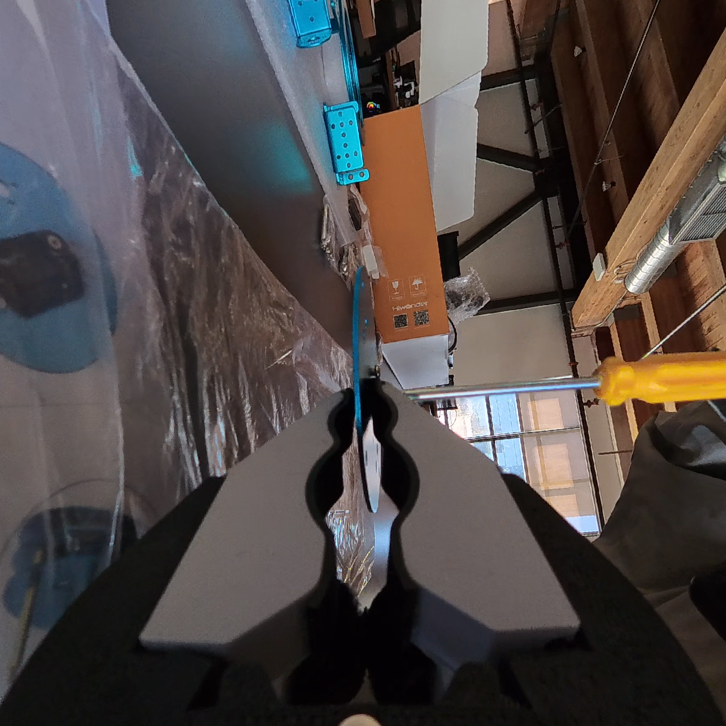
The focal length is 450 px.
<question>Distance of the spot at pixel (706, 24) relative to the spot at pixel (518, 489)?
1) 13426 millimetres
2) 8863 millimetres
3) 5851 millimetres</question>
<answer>3)</answer>
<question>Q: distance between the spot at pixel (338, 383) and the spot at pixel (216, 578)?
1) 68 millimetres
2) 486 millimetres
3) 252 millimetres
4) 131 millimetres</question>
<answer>3)</answer>
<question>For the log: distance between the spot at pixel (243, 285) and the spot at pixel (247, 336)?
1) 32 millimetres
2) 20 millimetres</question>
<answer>2)</answer>
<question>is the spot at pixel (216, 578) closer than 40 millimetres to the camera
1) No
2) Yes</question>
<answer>1)</answer>
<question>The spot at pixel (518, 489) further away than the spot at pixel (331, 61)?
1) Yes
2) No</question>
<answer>2)</answer>
